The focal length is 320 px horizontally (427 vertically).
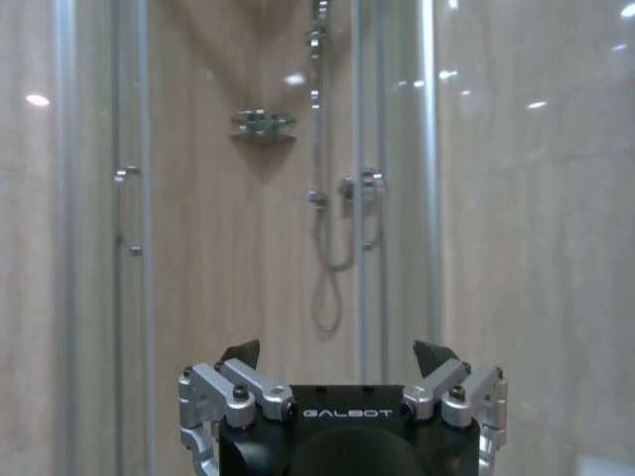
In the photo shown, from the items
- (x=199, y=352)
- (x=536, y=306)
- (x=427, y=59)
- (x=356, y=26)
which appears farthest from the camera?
(x=199, y=352)

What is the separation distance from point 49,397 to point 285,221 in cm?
97.0

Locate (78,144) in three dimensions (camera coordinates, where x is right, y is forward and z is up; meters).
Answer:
(-0.771, 1.029, 0.237)

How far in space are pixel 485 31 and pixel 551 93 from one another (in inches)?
10.16

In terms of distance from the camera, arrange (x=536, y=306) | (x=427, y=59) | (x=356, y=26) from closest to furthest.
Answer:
(x=356, y=26) → (x=536, y=306) → (x=427, y=59)

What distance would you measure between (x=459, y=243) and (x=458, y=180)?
161 millimetres

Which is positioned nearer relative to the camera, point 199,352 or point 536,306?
point 536,306

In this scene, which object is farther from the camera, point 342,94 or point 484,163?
point 342,94

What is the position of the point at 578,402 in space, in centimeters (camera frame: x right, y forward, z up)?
(73.1, 91.0, -33.7)

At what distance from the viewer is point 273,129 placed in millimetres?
1533

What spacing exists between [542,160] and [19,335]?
158.2cm

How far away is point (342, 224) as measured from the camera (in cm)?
136.8

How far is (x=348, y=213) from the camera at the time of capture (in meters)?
1.28

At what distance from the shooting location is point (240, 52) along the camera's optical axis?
1546mm

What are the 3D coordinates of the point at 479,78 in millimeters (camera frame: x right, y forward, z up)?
(530, 1072, 410)

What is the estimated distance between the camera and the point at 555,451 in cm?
93.7

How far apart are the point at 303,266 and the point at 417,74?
0.76 m

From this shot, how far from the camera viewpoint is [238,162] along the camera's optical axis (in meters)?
1.52

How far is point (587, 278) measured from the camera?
35.57 inches

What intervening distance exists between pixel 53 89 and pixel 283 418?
127.6 centimetres

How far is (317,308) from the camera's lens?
1.44 meters

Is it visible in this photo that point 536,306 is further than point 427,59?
No

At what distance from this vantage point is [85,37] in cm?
104.0
